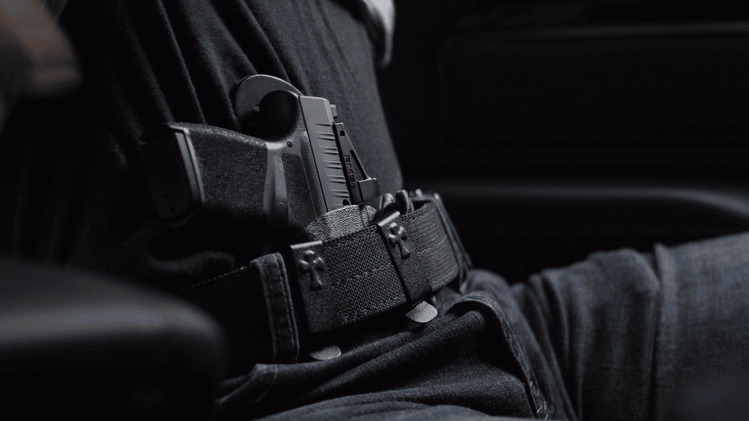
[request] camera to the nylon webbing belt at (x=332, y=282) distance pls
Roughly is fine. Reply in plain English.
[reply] In this image, the depth of the nylon webbing belt at (x=332, y=282) is roughly 43 cm.
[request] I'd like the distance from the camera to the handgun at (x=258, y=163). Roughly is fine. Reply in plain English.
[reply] The estimated depth of the handgun at (x=258, y=163) from the camera is 43 cm.
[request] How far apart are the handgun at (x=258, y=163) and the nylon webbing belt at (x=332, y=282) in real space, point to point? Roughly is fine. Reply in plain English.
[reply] The segment joining the handgun at (x=258, y=163) and the nylon webbing belt at (x=332, y=282) has a length of 8 cm.
